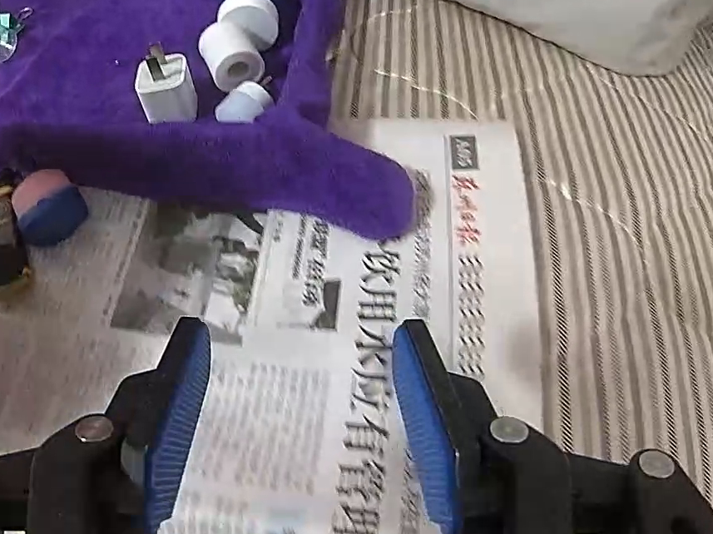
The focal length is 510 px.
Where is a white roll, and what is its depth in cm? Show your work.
Location: (232, 58)
Edges: (207, 65), (253, 42)
Size in pixels = sqrt((253 - 207)^2 + (65 - 42)^2) = 51 px
Real size: about 2.7 cm
Distance from the camera = focal length * real size / size in pixels = 510 * 2.7 / 51 = 27.0 cm
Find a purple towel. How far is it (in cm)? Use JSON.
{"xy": [61, 107], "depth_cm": 29.0}
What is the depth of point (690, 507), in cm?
5.0
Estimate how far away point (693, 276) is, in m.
0.19
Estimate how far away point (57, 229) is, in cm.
23.0
